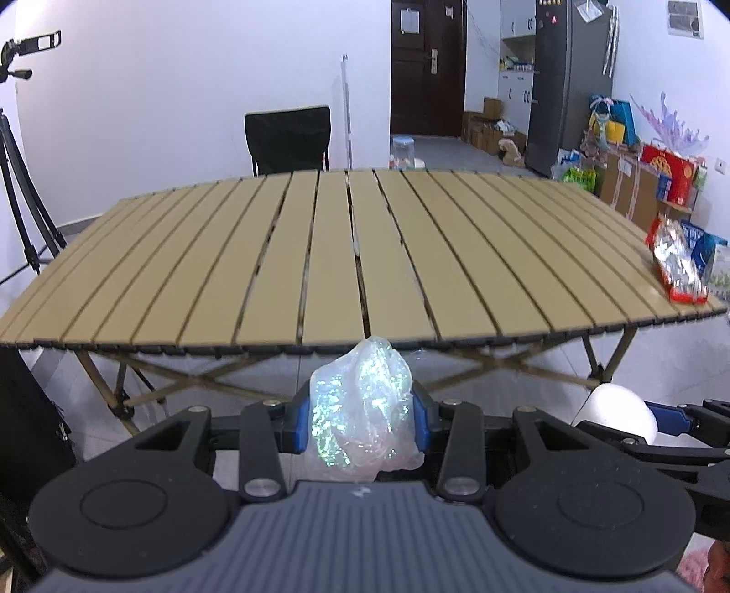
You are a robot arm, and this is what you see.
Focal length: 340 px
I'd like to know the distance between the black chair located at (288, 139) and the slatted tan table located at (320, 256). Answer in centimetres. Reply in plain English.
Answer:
Straight-line distance, the black chair located at (288, 139) to the slatted tan table located at (320, 256): 109.6 centimeters.
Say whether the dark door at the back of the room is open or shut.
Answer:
Shut.
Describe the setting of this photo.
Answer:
It is an indoor room with white walls and a pale tiled floor.
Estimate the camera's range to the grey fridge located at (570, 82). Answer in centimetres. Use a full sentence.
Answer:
From the lens, the grey fridge located at (570, 82) is about 187.2 centimeters away.
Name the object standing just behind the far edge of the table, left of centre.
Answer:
It is a black chair.
